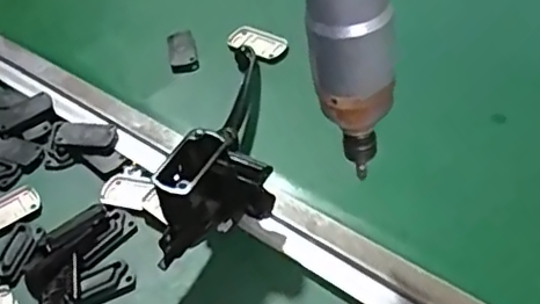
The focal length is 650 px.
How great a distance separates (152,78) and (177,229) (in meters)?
0.198

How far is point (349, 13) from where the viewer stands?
0.288 m

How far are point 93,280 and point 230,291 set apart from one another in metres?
0.090

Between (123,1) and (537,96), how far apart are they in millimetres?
382

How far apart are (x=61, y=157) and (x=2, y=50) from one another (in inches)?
7.04

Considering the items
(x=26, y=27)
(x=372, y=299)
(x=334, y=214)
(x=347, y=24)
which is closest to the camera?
(x=347, y=24)

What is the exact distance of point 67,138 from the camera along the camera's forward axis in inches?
19.83

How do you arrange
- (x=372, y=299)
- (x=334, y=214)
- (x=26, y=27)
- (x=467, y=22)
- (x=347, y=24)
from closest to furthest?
1. (x=347, y=24)
2. (x=372, y=299)
3. (x=334, y=214)
4. (x=467, y=22)
5. (x=26, y=27)

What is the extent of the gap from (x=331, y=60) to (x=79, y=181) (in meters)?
0.253

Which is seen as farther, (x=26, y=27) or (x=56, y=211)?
(x=26, y=27)

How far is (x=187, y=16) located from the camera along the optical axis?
0.621 m

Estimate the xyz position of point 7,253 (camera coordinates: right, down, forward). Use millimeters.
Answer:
(-180, 70, 440)

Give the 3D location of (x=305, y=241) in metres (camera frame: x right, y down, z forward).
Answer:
(0.023, 0.058, 0.423)

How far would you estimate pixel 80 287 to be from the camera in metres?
0.413

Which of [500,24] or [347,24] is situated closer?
[347,24]

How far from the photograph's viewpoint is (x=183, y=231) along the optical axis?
1.298 feet

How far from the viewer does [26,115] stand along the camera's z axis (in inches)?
20.68

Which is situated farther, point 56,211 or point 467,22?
point 467,22

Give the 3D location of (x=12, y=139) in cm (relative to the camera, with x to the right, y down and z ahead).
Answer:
(-20.8, -1.0, 51.8)

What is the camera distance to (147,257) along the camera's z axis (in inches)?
17.08

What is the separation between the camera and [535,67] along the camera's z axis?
0.503 m

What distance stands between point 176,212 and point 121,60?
0.793ft

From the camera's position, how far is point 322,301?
401mm
